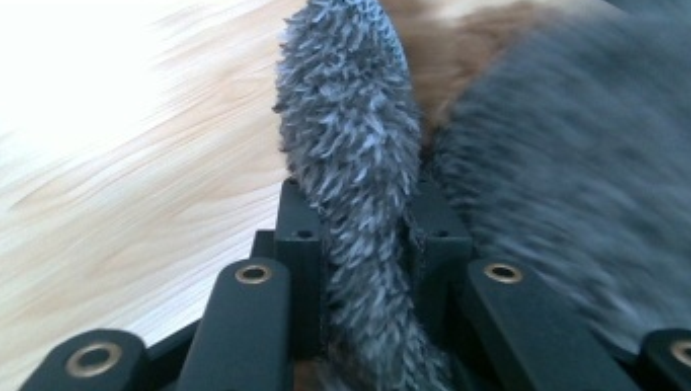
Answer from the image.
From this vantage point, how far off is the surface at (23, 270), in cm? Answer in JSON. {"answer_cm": 18.9}
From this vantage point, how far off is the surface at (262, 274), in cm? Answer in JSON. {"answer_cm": 7.7}
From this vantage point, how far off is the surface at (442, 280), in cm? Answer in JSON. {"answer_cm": 8.4}
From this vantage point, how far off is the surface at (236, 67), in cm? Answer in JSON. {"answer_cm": 28.9}
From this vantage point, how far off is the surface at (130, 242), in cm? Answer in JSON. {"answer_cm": 20.6}
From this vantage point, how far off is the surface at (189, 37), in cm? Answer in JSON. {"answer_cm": 29.9}
